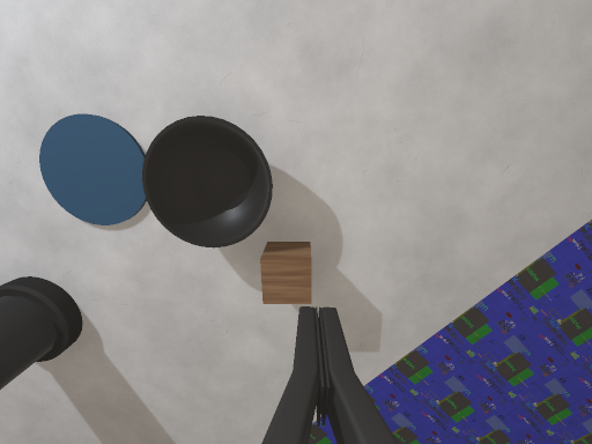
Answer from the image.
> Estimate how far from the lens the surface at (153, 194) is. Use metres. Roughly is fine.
0.21m
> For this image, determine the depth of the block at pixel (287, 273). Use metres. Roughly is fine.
0.22m
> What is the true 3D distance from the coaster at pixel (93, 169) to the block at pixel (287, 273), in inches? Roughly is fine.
8in
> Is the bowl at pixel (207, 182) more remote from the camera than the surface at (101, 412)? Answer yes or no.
No
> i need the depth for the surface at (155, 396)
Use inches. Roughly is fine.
12in
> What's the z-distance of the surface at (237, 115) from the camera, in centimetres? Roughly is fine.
22cm
